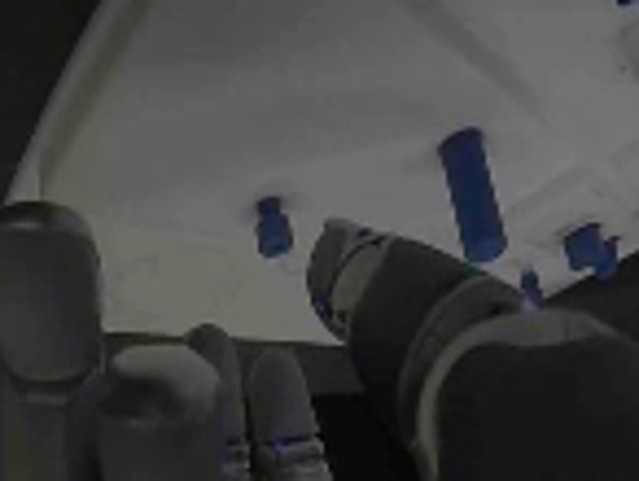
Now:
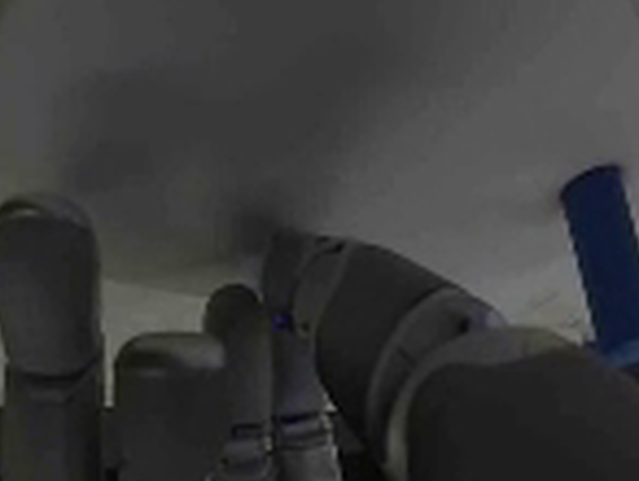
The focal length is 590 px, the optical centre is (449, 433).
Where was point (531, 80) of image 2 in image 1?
[382, 83]
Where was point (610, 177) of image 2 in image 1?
[473, 137]
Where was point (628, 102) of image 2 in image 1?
[467, 86]
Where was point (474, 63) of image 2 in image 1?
[335, 79]
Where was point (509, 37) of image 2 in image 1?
[354, 61]
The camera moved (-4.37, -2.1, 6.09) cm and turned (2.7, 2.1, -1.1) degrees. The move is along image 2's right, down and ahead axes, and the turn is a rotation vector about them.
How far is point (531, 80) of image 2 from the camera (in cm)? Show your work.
Same point in image 1: (382, 83)
Lens distortion: too large to triangulate
Depth ~ 11.7 cm
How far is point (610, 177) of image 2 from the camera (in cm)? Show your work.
Same point in image 1: (473, 137)
Lens distortion: too large to triangulate
Depth ~ 15.9 cm
